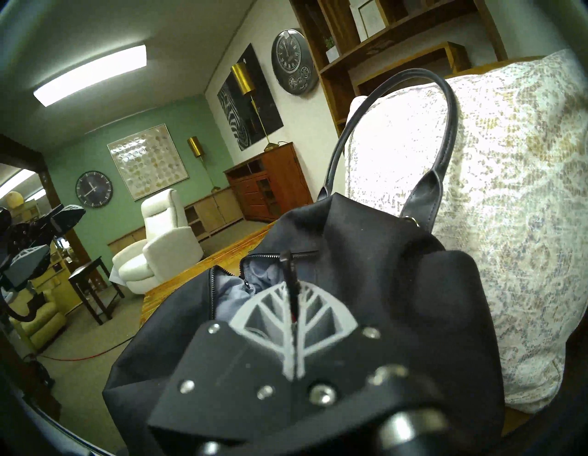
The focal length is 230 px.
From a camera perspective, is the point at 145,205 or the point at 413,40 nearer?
the point at 413,40

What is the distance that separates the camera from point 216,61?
2.937 m

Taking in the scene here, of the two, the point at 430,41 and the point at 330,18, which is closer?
the point at 430,41

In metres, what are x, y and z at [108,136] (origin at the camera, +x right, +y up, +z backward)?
(-3.029, 1.425, -3.236)

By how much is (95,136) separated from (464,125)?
4673mm

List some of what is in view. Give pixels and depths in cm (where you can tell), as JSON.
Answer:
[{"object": "zipper", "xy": [274, 256]}, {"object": "bag", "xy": [366, 286]}, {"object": "pillow", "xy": [508, 206], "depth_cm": 15.3}]

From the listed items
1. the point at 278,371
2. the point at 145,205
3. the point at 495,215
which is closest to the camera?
the point at 278,371

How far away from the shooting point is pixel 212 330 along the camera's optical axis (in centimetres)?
7.6

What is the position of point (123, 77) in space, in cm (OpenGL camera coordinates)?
(-205.8, 177.8, -229.2)

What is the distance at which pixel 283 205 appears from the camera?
2.886 m

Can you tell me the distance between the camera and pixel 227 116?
140.29 inches

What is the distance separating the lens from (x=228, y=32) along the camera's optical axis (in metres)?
2.343

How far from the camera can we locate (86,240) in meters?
3.192

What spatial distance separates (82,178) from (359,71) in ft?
13.805

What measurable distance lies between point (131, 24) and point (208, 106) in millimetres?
2506

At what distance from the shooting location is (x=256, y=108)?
276.4cm

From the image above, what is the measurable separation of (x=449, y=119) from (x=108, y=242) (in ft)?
14.549

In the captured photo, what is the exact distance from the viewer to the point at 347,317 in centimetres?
8.2
